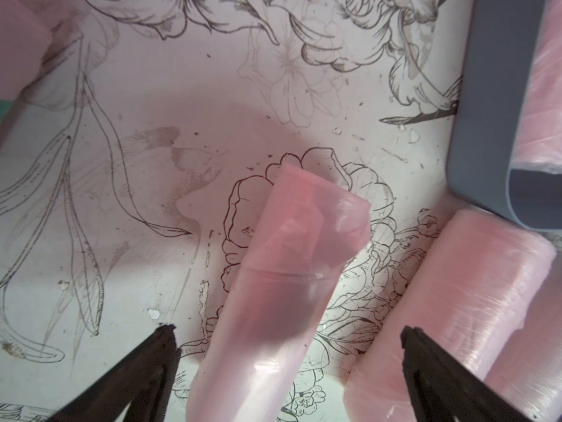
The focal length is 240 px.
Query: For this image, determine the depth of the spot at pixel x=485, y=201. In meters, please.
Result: The camera is 0.119 meters from the spot at pixel x=485, y=201.
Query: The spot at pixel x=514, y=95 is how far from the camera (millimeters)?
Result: The camera is 100 millimeters from the spot at pixel x=514, y=95.
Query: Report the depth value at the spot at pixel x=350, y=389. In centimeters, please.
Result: I'd say 14.4 centimeters.
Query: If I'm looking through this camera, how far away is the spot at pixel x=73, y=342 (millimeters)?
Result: Its depth is about 131 millimeters.
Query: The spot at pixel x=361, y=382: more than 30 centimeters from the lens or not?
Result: No.
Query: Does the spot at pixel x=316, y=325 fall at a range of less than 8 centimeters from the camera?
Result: No.
